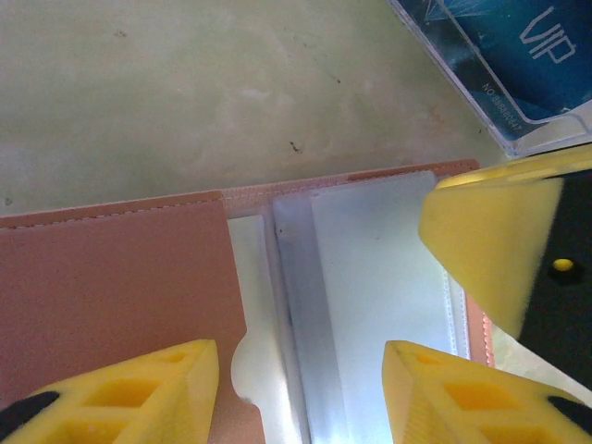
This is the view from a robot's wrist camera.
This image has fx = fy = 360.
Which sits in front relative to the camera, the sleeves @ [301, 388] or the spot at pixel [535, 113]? sleeves @ [301, 388]
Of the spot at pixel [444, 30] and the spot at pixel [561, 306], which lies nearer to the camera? spot at pixel [561, 306]
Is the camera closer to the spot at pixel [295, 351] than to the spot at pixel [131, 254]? no
